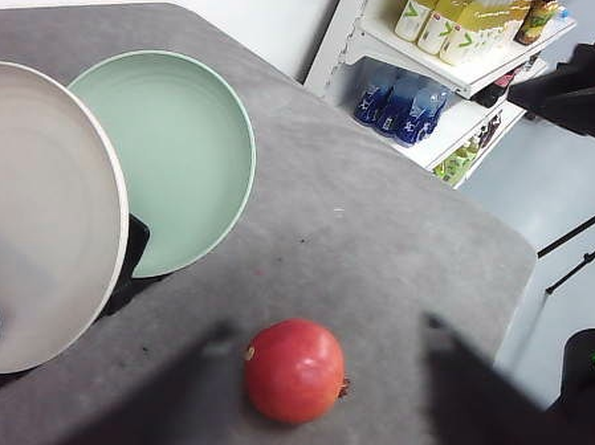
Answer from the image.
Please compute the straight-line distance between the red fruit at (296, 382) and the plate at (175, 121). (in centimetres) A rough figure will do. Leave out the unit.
26

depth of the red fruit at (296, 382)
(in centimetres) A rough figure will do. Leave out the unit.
46

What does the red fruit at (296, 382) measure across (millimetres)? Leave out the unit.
78

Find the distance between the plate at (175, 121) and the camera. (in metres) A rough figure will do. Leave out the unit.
0.55

